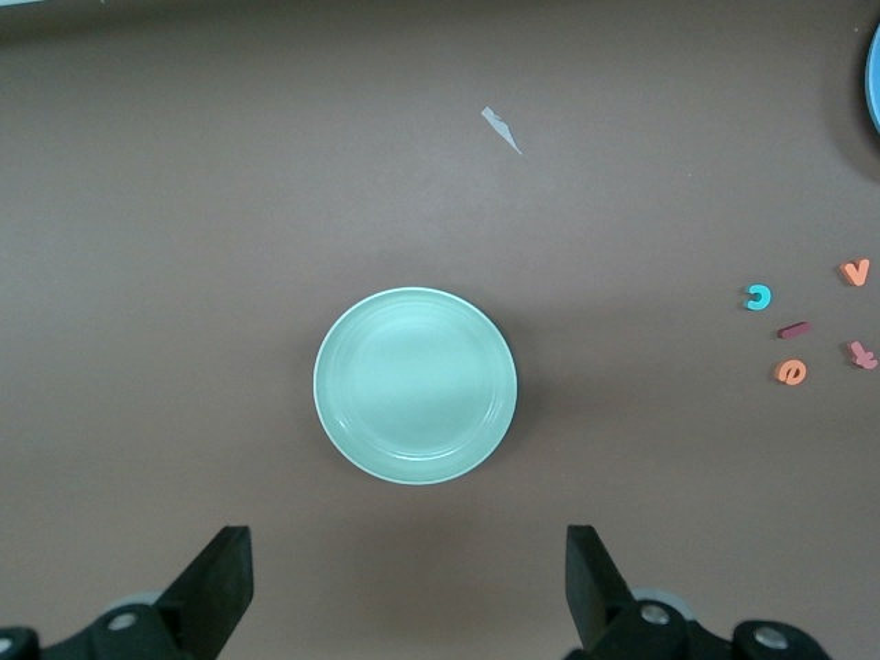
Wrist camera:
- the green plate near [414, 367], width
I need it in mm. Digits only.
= 197
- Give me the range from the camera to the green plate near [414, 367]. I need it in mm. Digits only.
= 533
